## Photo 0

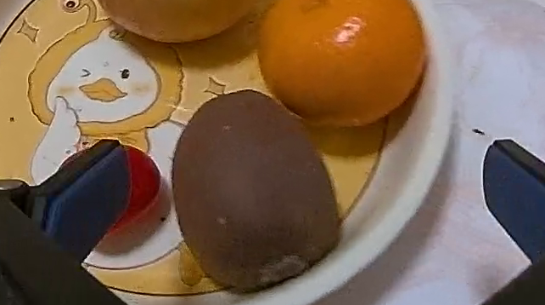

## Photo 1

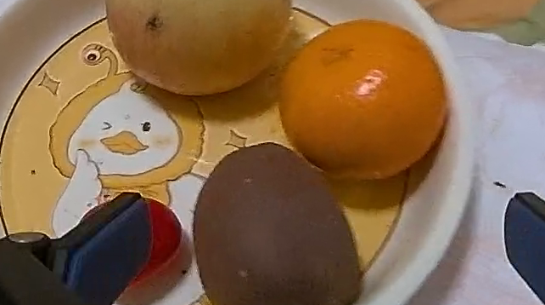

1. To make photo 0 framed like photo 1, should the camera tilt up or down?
up
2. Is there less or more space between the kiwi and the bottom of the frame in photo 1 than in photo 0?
less
